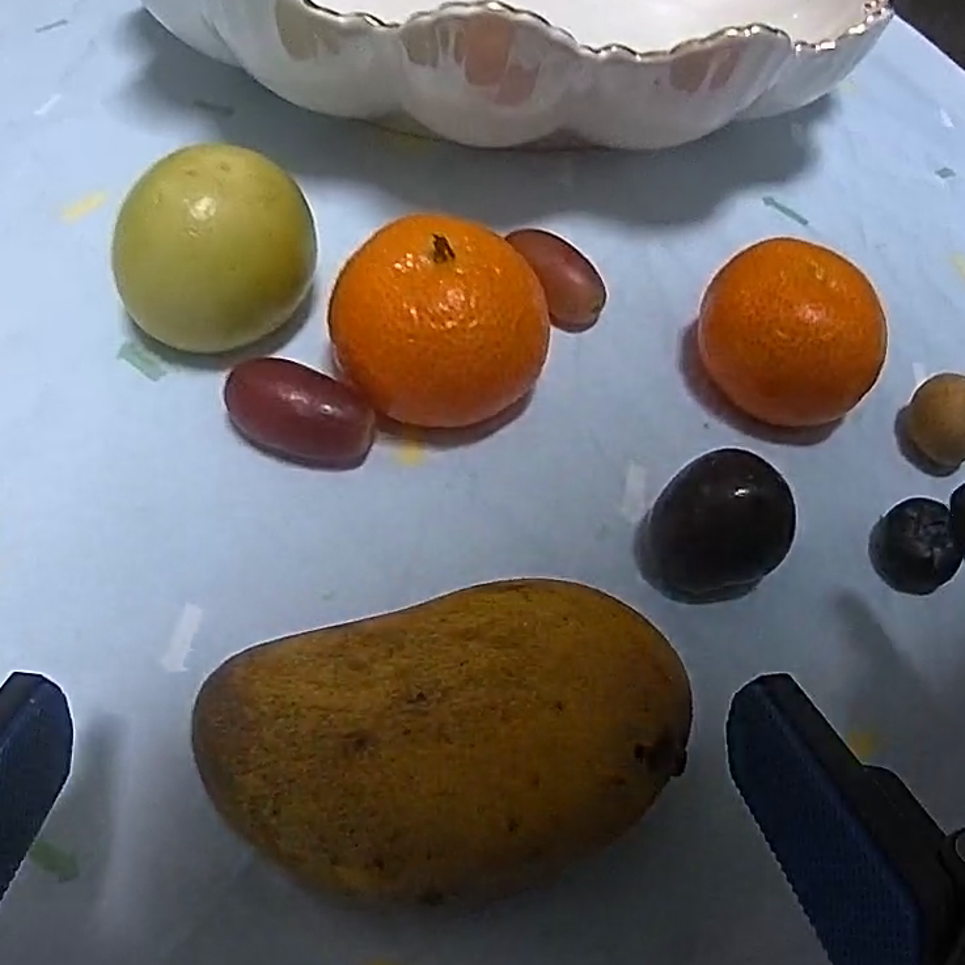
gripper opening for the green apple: 4.5 cm.
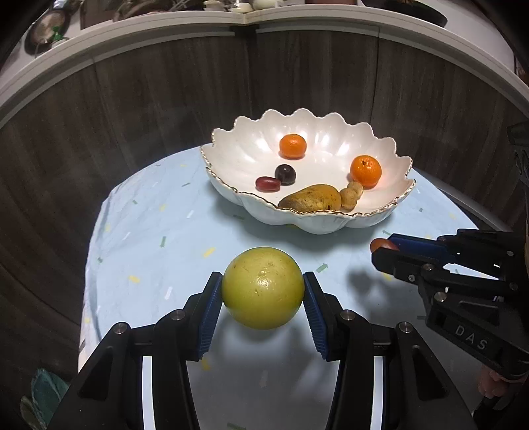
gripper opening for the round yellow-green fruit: 4.3 cm.
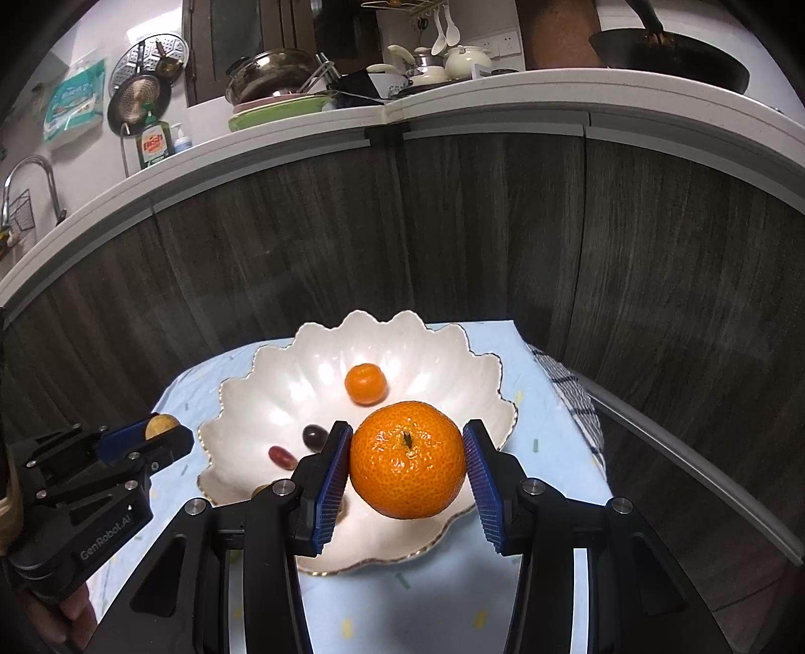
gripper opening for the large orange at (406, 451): 4.1 cm.
